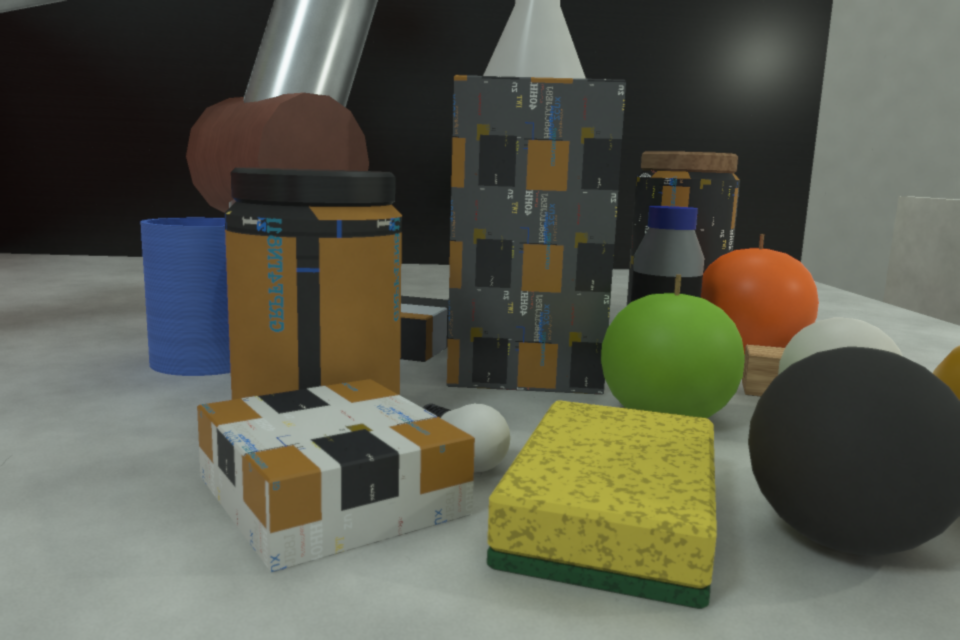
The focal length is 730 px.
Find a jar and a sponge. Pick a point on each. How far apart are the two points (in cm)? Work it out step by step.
Jar: at (312, 279), depth ≈ 30.9 cm
Sponge: at (611, 504), depth ≈ 22.0 cm
Gap in the image plane ≈ 13.2 cm
Depth gap = 30.9 - 22.0 = 8.9 cm
Straight-line distance = sqrt(gap in the image plane^2 + depth gap^2) = sqrt(13.2^2 + 8.9^2) = 15.9 cm
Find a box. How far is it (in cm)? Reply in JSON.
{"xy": [332, 469], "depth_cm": 22.7}
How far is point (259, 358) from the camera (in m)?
0.320
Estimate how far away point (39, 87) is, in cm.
86.3
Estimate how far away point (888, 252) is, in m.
3.673
